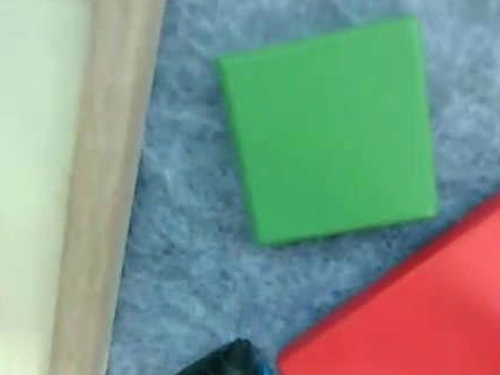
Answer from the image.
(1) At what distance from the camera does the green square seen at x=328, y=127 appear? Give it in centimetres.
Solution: 9.1 centimetres.
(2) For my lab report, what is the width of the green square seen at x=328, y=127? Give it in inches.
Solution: 1.3 inches.
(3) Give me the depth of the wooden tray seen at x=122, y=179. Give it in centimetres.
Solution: 9.6 centimetres.
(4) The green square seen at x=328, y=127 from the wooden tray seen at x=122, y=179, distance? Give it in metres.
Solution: 0.039 metres.
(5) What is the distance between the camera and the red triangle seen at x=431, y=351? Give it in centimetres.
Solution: 10.4 centimetres.
